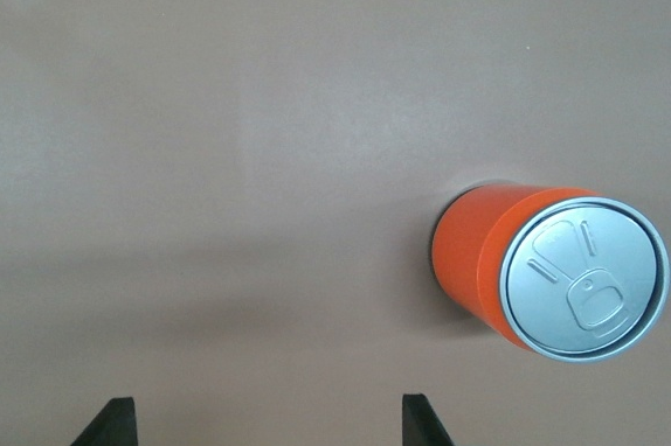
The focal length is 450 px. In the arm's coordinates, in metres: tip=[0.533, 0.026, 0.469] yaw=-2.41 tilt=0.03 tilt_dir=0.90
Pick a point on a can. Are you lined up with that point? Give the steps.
Can: pixel (560, 267)
Where the gripper would land: (297, 239)
Gap right in the image ≈ 0.260 m
Gap up in the image ≈ -0.007 m
Image right, in the arm's axes = (cos(yaw), sin(yaw)) = (cos(-2.41), sin(-2.41)) = (-0.744, -0.668)
Image up, in the arm's axes = (-sin(yaw), cos(yaw)) = (0.668, -0.744)
Move = gap right × image right + gap up × image up = 0.260 × (-0.744, -0.668) + (-0.007) × (0.668, -0.744) = (-0.198, -0.168) m
Target = tip + move = (0.533, 0.026) + (-0.198, -0.168) = (0.335, -0.142) m
Length of the move = √((-0.198)² + (-0.168)²) = 0.260 m
Lined up (within 0.02 m)? 0.260 ≥ 0.02, so no
